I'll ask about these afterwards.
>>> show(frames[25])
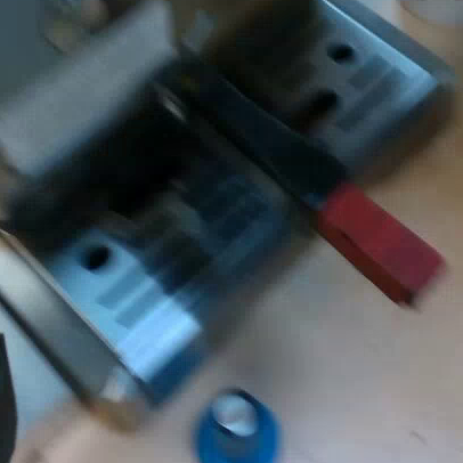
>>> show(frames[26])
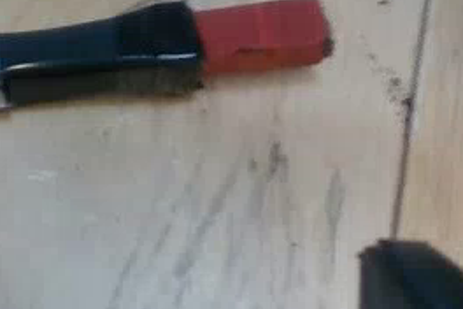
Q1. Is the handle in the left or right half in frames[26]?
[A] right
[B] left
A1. B

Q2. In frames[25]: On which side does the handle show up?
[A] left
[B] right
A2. B

